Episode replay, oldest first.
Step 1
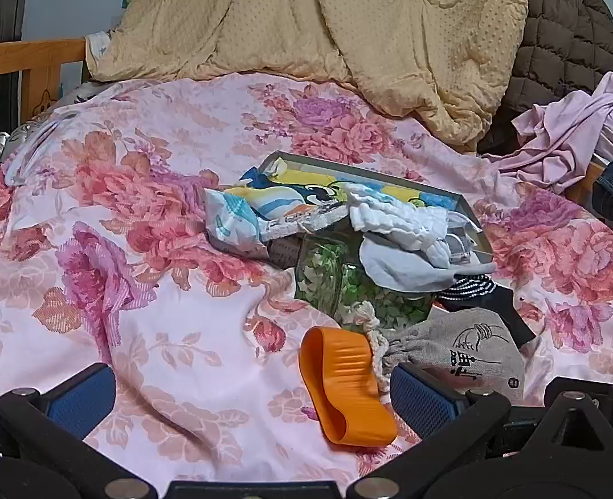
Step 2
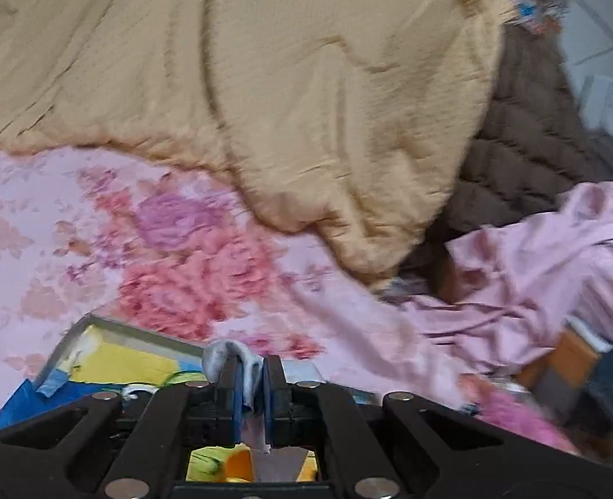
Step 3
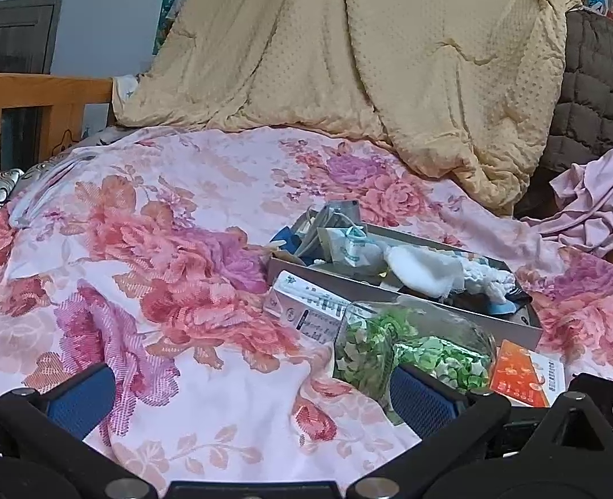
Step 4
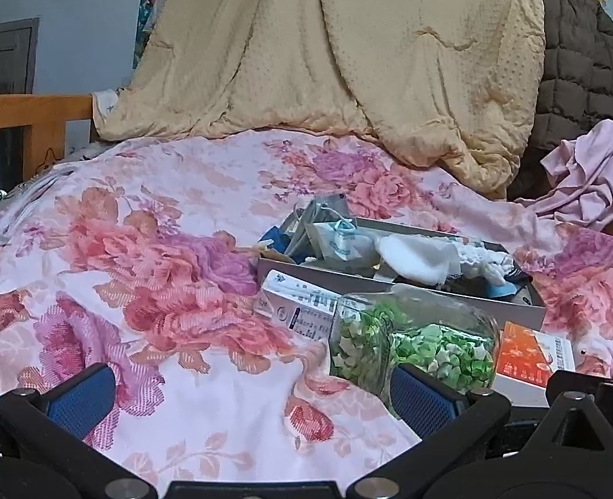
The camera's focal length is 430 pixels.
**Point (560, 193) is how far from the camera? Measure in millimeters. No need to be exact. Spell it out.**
seven hundred eighteen millimetres

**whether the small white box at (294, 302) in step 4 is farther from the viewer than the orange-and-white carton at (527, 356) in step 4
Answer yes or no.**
yes

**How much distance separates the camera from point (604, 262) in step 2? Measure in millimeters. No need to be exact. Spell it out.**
five hundred forty-six millimetres

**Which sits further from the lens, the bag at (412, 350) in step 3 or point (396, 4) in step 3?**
point (396, 4) in step 3

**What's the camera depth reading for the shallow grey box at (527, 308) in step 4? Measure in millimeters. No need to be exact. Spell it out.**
four hundred thirty-three millimetres

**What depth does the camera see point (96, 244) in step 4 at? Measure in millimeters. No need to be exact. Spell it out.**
three hundred eighty-five millimetres

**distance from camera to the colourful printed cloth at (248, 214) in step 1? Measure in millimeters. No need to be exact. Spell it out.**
four hundred sixteen millimetres

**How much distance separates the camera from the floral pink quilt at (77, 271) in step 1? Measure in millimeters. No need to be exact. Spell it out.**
three hundred four millimetres

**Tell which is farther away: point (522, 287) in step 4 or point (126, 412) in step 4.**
point (522, 287) in step 4

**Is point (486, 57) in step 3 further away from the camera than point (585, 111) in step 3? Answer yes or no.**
yes

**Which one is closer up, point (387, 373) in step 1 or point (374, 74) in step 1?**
point (387, 373) in step 1

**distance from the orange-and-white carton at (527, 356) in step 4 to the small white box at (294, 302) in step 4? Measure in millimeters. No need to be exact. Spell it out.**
two hundred sixteen millimetres

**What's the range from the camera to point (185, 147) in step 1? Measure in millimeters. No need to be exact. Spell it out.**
six hundred thirty-eight millimetres

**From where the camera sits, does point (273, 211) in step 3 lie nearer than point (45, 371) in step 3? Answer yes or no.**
no

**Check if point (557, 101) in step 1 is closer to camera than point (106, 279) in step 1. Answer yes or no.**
no

